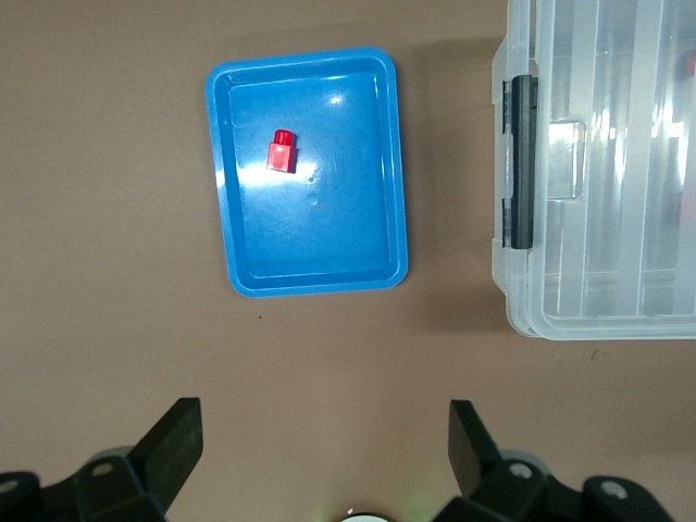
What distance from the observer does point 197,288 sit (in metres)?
0.66

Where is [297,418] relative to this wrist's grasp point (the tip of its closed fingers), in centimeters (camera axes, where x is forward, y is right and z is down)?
(52.1, -7.8, 18.6)

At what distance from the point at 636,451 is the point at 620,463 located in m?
0.03

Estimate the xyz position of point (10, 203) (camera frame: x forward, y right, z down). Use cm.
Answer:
(64.7, -52.8, -9.6)

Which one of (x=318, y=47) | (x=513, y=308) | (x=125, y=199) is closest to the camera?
(x=513, y=308)

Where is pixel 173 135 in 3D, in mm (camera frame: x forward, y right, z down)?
(620, -263, -193)

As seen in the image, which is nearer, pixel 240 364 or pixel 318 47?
pixel 318 47

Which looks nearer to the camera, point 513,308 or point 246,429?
point 513,308

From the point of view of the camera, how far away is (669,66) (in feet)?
1.88

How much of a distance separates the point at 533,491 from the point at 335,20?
2.075 ft

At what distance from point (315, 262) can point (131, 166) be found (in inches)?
12.33

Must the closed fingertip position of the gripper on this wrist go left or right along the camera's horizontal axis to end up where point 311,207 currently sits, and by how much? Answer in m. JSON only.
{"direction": "left", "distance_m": 0.049}

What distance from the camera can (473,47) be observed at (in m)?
0.58

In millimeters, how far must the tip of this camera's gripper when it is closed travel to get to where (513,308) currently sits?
372

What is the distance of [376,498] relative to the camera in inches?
27.65

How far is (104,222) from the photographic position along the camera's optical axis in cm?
64.6

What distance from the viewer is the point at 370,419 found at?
26.76 inches

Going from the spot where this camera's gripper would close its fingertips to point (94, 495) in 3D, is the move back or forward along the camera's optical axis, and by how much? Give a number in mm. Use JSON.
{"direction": "back", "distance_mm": 70}

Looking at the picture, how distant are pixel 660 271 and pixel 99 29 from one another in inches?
35.07

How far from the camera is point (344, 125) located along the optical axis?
1.990 feet

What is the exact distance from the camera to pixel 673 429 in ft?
2.17

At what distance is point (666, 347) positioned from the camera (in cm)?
64.0

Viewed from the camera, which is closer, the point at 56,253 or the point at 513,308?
the point at 513,308

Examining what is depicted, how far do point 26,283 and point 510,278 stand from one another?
0.72 metres

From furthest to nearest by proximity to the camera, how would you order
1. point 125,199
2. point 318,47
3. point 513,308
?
point 125,199 > point 318,47 > point 513,308

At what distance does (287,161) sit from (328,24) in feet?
0.65

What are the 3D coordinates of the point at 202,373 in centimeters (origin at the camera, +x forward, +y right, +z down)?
(67.9, -24.0, 17.4)
